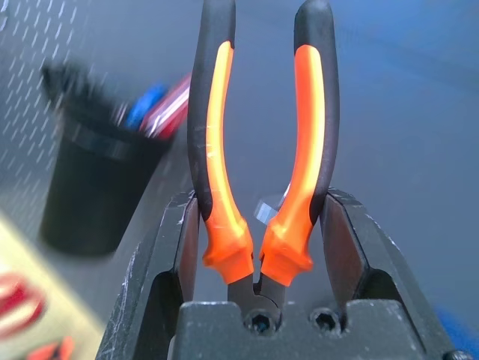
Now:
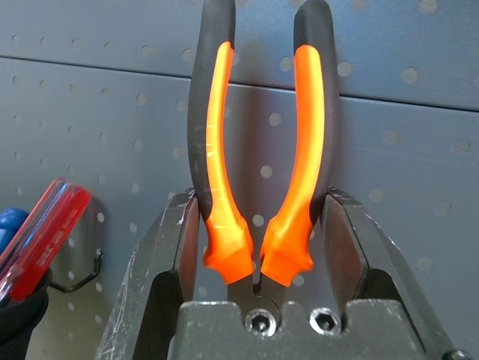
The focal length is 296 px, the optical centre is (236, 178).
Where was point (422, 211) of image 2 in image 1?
[425, 151]
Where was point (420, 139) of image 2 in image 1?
[439, 105]
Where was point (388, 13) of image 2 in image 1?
[447, 17]
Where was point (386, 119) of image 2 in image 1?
[421, 88]
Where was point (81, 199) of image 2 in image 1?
hidden
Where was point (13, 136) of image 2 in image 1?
[156, 45]
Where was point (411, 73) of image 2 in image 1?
[448, 61]
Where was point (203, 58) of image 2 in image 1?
moved
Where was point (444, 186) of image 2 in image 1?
[444, 138]
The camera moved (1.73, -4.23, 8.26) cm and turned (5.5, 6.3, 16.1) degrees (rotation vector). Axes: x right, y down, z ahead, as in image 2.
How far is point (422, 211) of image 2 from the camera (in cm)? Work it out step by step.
In image 1: (425, 151)
Lens distortion: small
Corrected for the turn = (425, 151) rotated by (-5.5, -6.3, -16.1) degrees = (371, 137)
Parallax in y = 137 - 211 = -74 px
Pixels from centre = 137 - 178 = -41 px
Depth = (focal length * move down - pixels from centre * move ahead) / parallax = (296 * (-4.23) - (-41) * 8.26) / (-74) = (-1252.08 - (-338.66)) / (-74) = -913.42 / (-74) = 12.3 cm
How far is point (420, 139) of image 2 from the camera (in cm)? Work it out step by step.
In image 1: (439, 105)
Lens distortion: small
Corrected for the turn = (439, 105) rotated by (-5.5, -6.3, -16.1) degrees = (369, 93)
Parallax in x = 369 - 420 = -51 px
Pixels from centre = 369 - 236 = 133 px
Depth = (focal length * move right - pixels from centre * move ahead) / parallax = (296 * 1.73 - 133 * 8.26) / (-51) = (512.08 - 1098.58) / (-51) = -586.5 / (-51) = 11.5 cm
